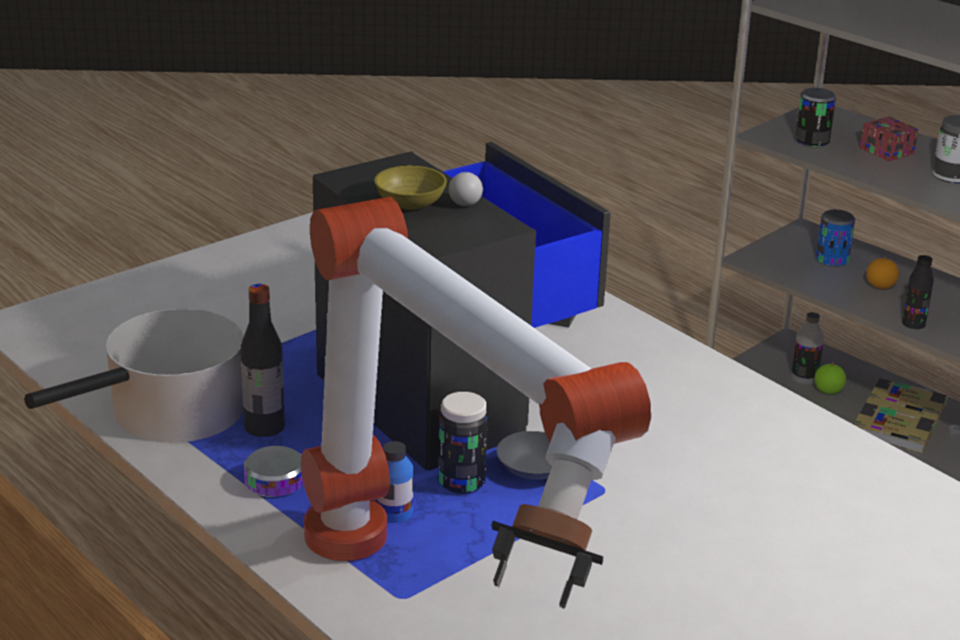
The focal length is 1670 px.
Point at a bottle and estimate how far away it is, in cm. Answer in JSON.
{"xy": [262, 368], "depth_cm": 240.1}
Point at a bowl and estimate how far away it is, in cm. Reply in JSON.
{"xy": [525, 454], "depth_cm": 242.6}
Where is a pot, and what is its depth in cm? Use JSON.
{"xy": [167, 396], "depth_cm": 239.7}
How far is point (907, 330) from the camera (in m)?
3.460
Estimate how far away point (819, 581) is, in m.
2.193
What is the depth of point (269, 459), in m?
2.344
